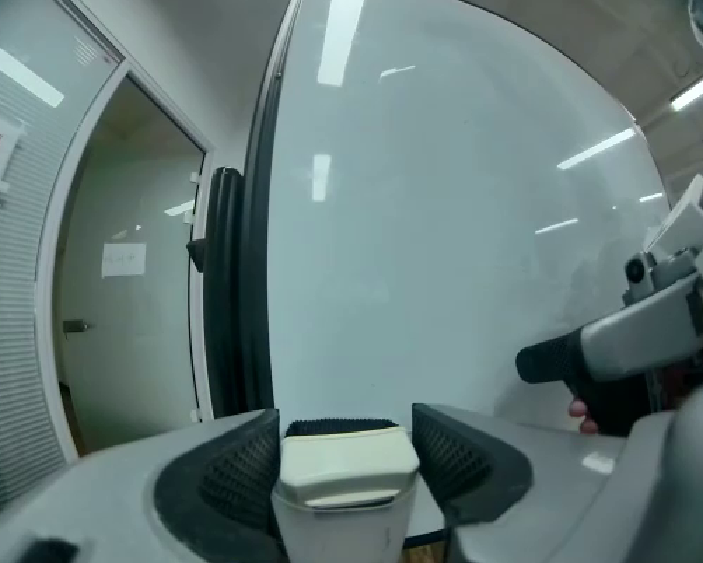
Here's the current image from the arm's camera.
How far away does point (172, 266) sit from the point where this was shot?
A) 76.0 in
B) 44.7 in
B

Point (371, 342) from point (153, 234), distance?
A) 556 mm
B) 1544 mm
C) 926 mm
B

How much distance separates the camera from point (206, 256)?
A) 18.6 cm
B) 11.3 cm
B

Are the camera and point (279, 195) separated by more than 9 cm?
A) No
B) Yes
B

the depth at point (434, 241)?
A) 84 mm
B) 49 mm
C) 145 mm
C

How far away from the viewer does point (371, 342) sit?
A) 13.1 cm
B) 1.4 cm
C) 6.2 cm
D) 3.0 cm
A

